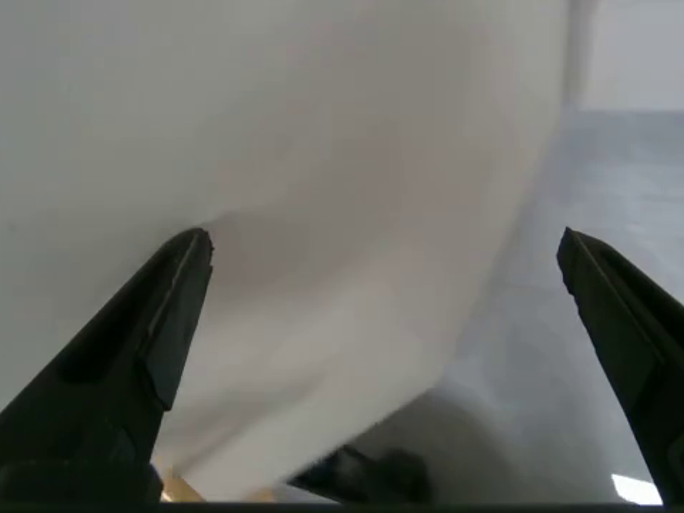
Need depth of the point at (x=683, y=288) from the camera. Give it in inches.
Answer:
22.7 in
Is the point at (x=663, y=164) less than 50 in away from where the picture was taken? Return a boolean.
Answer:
True
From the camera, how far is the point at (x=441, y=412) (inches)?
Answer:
27.2 in
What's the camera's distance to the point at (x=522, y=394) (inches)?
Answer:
25.4 in
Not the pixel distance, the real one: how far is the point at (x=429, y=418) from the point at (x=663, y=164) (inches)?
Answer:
18.7 in
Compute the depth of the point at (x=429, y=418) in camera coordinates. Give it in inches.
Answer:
27.5 in
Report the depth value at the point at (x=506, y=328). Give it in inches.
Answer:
26.3 in
